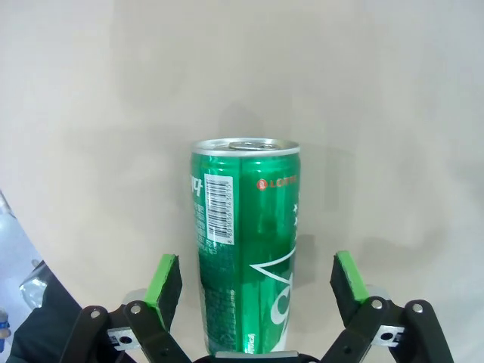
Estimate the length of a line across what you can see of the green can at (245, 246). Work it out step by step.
True size ≈ 4.4 cm
Endpoints: (197, 246), (296, 246)
Size in pixels = 296 - 197 = 99 px
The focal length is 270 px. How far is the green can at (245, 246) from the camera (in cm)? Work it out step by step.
Depth = focal length * true size / size in pixels = 270 * 4.4 / 99 = 12.0 cm
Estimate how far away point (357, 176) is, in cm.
15.1
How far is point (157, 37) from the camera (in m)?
0.138
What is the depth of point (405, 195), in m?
0.152
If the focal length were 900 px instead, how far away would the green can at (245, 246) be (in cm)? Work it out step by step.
Depth = focal length * true size / size in pixels = 900 * 4.4 / 99 = 40.0 cm
